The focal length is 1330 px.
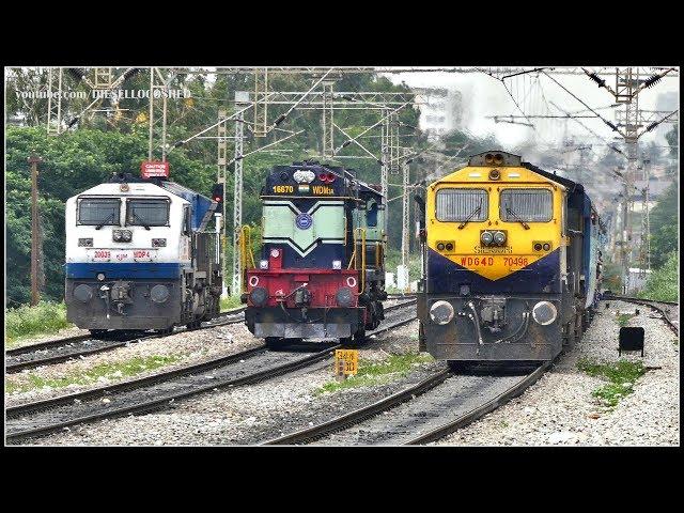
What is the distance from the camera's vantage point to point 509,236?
20.5 meters

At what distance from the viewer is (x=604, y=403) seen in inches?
709

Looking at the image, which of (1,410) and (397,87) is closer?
(1,410)

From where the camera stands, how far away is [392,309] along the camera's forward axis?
132 feet

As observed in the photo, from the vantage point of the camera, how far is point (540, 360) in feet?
70.7

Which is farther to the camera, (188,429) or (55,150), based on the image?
(55,150)

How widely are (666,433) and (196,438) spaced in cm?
527

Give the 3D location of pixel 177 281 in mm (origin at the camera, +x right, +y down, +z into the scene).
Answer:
(-3338, 511, 27141)

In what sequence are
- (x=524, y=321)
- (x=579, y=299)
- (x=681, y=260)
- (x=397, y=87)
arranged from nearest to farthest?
(x=681, y=260) < (x=524, y=321) < (x=579, y=299) < (x=397, y=87)

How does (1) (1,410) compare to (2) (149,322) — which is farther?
(2) (149,322)

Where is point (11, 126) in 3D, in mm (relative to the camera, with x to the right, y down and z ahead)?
(-10013, -3931, 40375)

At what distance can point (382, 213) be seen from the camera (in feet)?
98.3

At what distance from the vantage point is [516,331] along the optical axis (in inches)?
805

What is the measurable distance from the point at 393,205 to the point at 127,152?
25.9 meters

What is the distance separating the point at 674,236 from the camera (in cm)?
5828

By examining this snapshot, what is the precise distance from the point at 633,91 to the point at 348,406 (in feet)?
25.0

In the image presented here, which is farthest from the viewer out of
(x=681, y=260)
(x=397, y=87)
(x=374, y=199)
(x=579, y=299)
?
(x=397, y=87)

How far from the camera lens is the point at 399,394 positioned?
18.2m

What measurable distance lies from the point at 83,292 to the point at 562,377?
1052cm

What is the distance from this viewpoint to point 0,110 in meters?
14.7

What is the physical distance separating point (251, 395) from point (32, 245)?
1400cm

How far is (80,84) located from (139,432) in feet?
95.0

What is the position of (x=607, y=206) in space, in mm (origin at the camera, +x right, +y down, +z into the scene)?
(14859, -2781, 74625)
